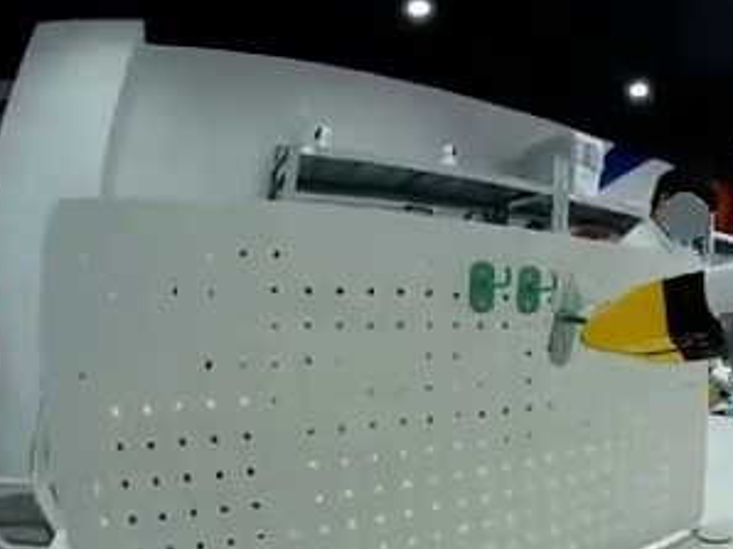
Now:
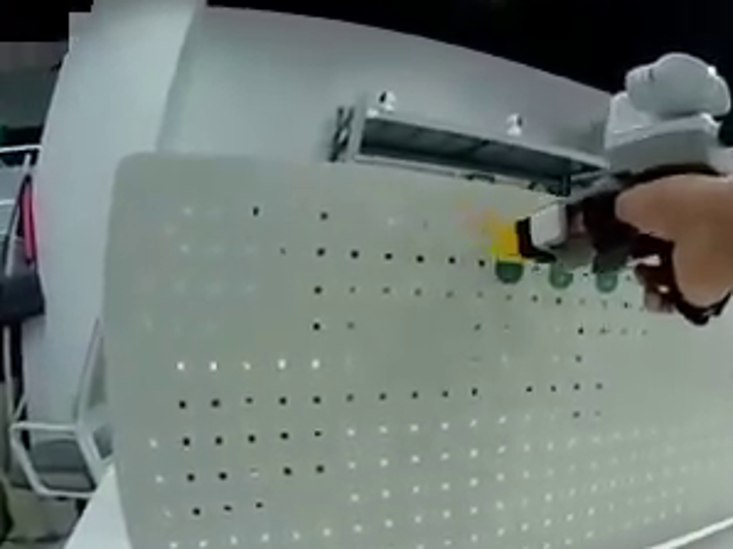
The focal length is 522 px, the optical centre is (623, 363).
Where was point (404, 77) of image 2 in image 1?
[337, 112]
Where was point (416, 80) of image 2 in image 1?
[349, 114]
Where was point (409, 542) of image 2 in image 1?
out of view
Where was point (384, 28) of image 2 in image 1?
[318, 62]
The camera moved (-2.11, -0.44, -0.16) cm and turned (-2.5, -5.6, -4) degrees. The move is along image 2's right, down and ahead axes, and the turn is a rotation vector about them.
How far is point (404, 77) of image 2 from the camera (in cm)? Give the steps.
Match in image 1: (337, 112)
Lens distortion: too large to triangulate
Depth by eye: about 245.2 cm
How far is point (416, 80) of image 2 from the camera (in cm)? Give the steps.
Match in image 1: (349, 114)
Lens distortion: too large to triangulate
Depth by eye: about 250.5 cm
